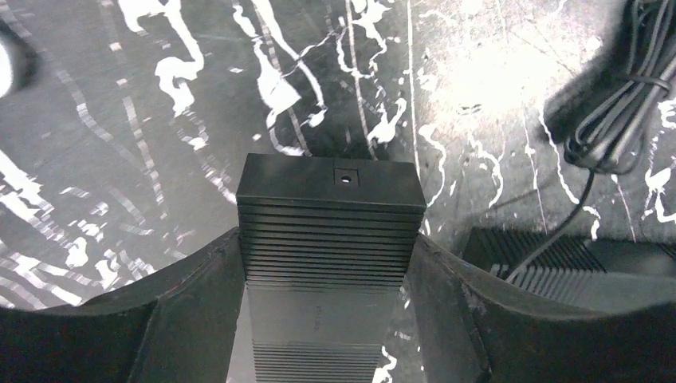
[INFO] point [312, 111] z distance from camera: 14.7 centimetres
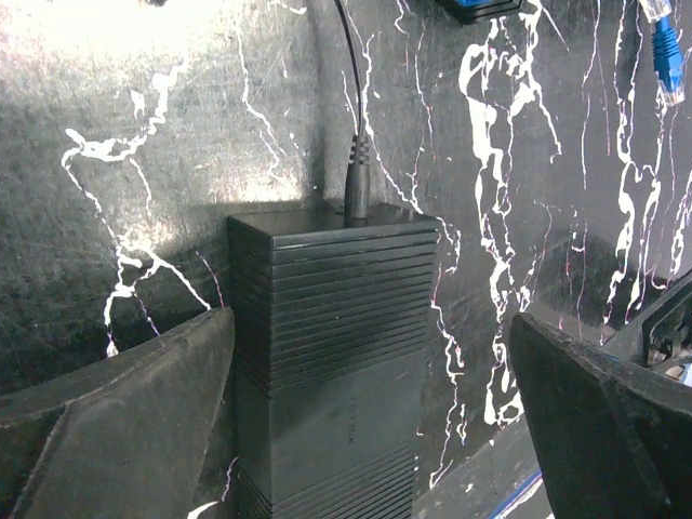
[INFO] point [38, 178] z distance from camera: 11.7 centimetres
